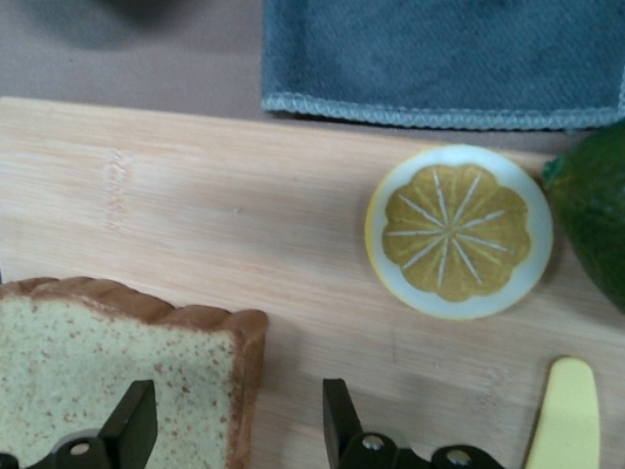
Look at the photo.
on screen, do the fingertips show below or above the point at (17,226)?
Below

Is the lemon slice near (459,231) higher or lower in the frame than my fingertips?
Higher

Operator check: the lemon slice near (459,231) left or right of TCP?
right

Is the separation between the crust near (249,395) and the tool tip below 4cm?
Yes

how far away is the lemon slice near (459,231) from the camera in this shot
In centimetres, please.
14.9

